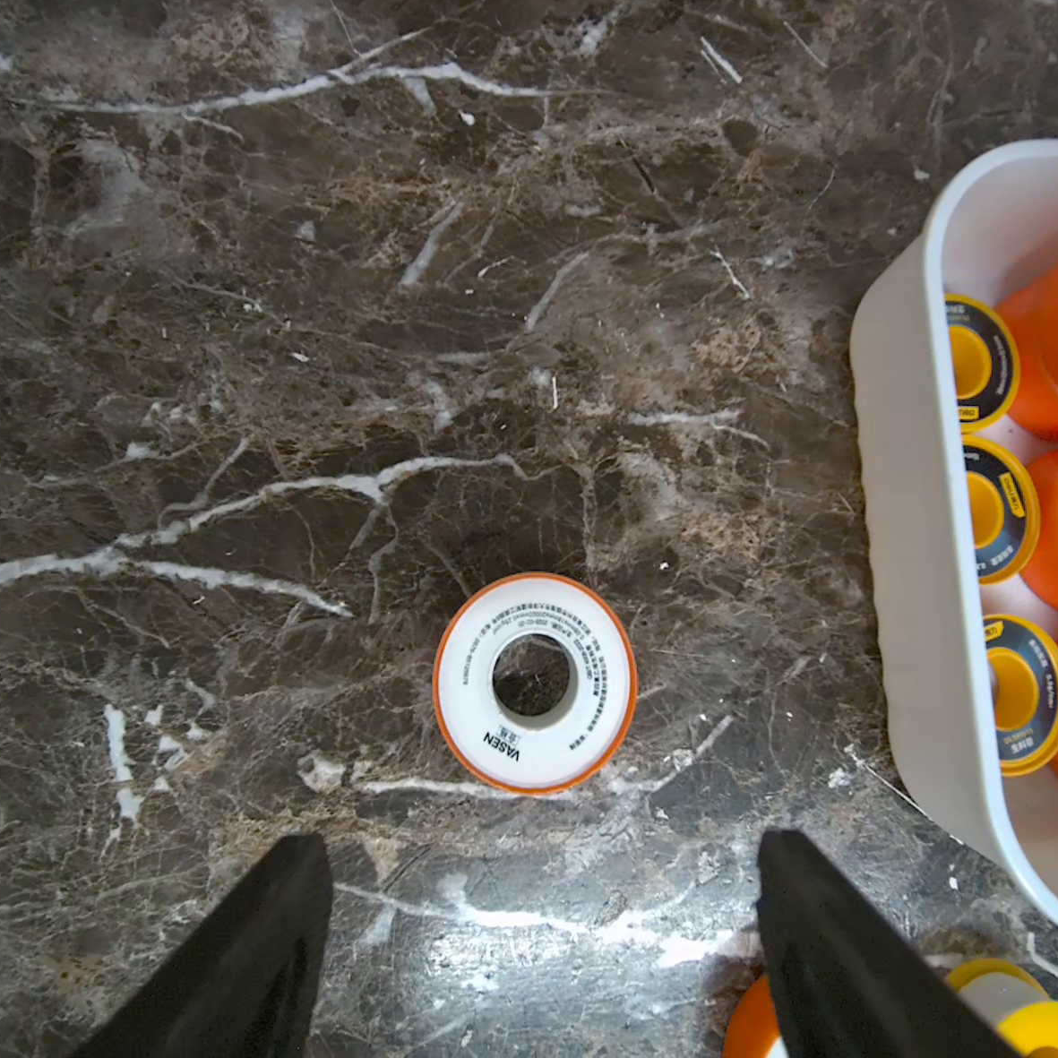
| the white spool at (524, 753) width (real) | 71 mm |
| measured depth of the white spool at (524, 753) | 210 mm |
